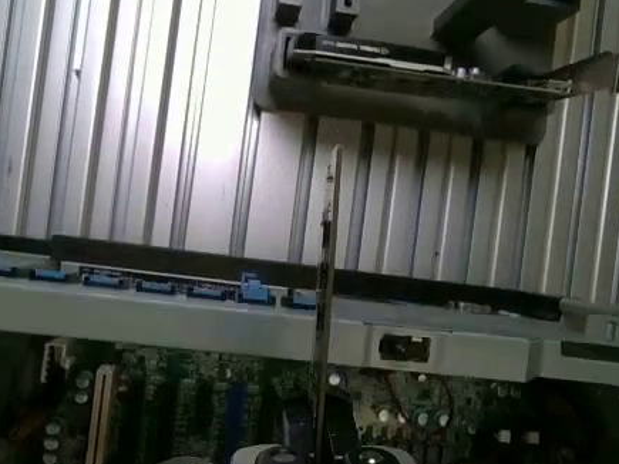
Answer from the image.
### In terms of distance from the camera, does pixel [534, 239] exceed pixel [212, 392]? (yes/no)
Yes

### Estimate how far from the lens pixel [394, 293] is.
14.6 inches

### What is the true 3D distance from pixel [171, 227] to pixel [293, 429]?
9.9 inches

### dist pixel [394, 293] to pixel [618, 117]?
8.5 inches

